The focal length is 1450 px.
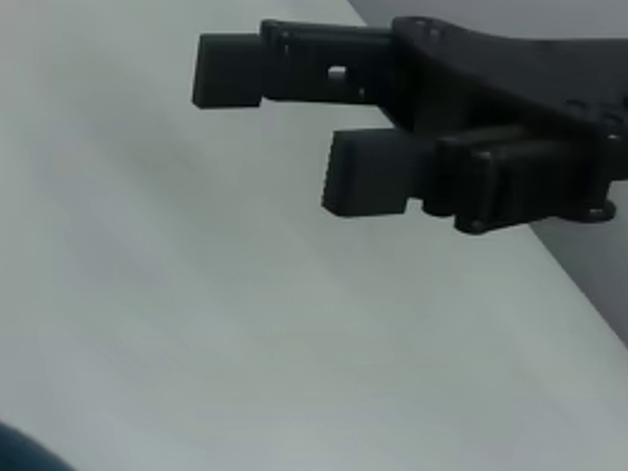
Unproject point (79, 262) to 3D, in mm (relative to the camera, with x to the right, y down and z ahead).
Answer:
(-82, 10, 501)

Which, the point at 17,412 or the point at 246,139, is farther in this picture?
the point at 246,139

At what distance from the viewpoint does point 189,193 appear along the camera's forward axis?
22.51 inches

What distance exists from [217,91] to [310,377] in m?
0.181

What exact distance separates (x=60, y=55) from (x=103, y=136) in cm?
3.9

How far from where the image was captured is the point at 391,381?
59.7 cm

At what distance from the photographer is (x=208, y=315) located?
536mm

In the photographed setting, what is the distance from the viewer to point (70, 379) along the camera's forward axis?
465 mm

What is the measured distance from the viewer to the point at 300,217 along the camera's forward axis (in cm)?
62.0

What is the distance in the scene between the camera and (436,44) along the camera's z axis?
1.352 feet

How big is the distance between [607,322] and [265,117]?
0.890 feet

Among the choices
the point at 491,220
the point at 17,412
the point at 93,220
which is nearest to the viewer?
the point at 491,220

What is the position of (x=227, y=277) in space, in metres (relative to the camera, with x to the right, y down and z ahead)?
(-0.033, 0.016, 0.558)

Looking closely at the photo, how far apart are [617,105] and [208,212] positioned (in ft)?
0.747

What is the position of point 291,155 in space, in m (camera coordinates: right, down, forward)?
(-0.010, -0.035, 0.642)

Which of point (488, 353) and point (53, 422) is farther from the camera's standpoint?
point (488, 353)

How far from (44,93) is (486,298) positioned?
9.95 inches

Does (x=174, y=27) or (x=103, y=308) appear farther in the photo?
(x=174, y=27)

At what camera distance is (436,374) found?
0.625 meters

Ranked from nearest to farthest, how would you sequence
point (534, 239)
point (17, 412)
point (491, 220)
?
point (491, 220) < point (17, 412) < point (534, 239)

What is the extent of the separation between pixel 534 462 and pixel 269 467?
0.170 meters

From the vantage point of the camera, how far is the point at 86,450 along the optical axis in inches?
17.75

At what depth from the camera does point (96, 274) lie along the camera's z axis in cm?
50.4
